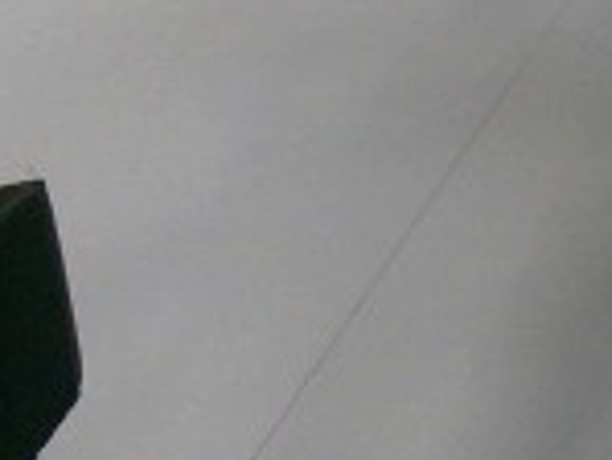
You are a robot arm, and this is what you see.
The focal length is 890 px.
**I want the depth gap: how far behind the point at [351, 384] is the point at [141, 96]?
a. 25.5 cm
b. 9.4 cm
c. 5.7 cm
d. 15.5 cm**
b.

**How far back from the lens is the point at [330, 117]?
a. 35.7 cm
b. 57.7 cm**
a.

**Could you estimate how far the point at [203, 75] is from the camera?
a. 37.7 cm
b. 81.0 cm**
a.

